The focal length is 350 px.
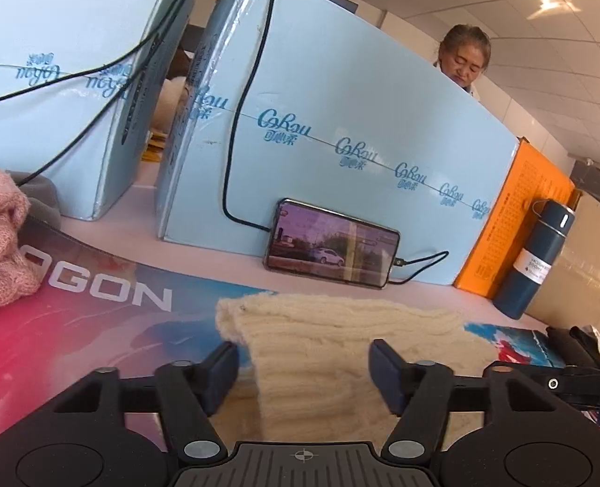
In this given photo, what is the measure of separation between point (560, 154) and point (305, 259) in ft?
20.79

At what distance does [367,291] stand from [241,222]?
17.0 cm

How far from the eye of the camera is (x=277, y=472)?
5.2cm

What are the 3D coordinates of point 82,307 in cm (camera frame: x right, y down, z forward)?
(-14.5, 4.0, 19.5)

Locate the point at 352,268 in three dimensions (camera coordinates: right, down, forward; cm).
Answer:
(6.1, 2.9, 40.1)

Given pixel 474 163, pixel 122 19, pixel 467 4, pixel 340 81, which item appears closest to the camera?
pixel 122 19

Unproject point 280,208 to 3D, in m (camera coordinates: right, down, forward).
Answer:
(-0.020, -0.036, 0.353)

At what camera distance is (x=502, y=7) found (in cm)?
219.6

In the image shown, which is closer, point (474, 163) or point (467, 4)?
point (474, 163)

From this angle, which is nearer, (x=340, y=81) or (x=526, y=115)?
(x=340, y=81)

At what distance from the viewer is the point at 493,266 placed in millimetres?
569

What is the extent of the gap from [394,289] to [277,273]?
174 millimetres

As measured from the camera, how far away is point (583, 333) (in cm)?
47.9

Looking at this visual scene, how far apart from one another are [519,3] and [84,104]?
327.1 cm

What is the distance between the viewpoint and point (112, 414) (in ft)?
0.21

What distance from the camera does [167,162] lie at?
0.38 metres

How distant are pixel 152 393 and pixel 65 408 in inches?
1.00

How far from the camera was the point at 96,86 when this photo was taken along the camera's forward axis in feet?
0.83

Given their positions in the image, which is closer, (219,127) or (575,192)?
(219,127)

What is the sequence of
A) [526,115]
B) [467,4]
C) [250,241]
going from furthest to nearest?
1. [526,115]
2. [467,4]
3. [250,241]

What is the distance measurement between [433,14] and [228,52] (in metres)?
4.01

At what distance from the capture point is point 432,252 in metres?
0.49

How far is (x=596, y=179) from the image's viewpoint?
4.22 meters
